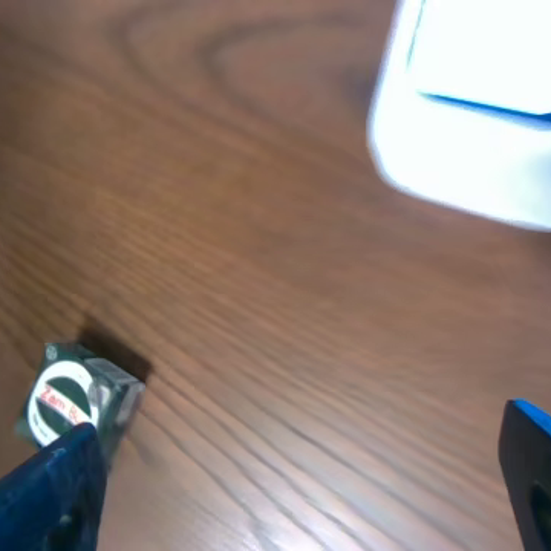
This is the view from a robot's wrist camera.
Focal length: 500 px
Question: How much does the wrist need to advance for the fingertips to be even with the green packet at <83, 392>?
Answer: Looks like 162 millimeters.

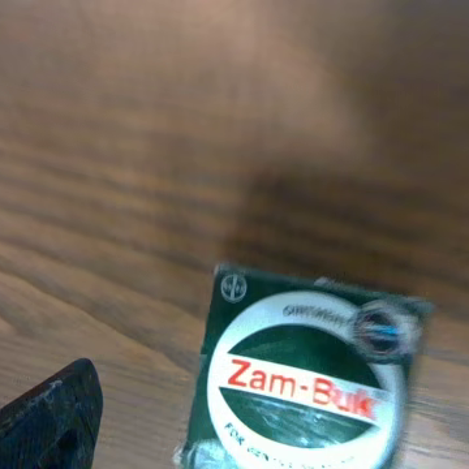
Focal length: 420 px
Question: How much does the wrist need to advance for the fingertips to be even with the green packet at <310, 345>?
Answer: Looks like 24 millimeters.

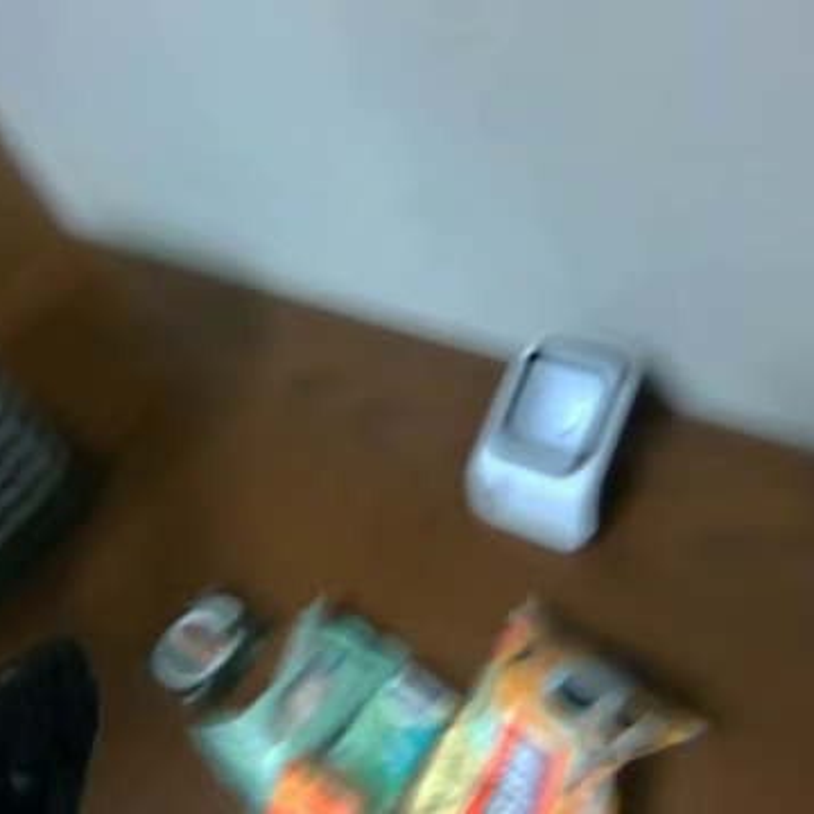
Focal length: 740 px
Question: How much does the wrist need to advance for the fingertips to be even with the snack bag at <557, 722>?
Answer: Looks like 218 millimeters.

